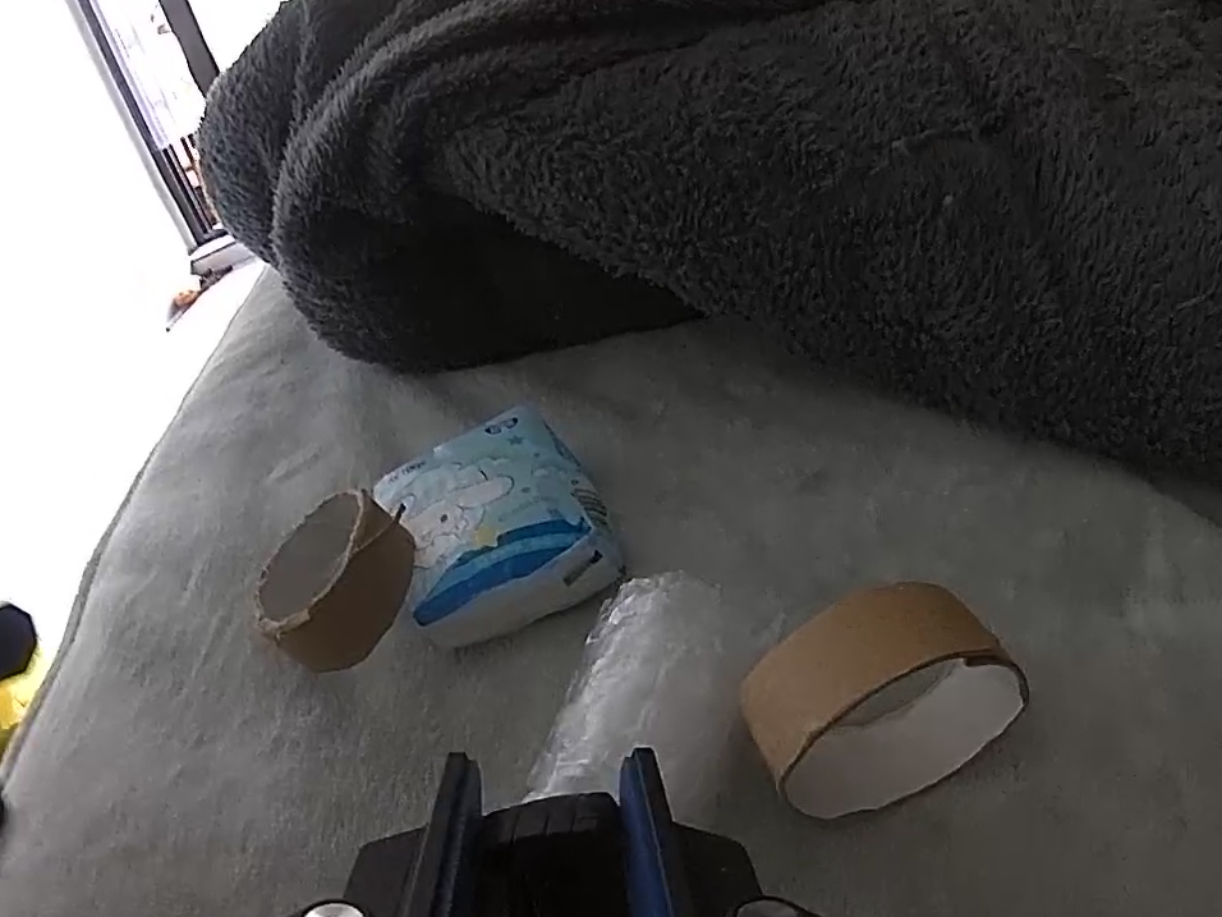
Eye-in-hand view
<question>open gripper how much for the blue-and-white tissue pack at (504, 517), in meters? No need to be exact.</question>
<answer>About 0.05 m across.</answer>
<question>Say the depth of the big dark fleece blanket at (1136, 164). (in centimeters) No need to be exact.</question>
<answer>That's 15 cm.</answer>
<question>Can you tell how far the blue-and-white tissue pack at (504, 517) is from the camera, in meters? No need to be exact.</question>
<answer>Maybe 0.20 m.</answer>
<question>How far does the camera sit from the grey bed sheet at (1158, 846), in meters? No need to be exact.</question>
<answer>The camera is 0.11 m from the grey bed sheet at (1158, 846).</answer>
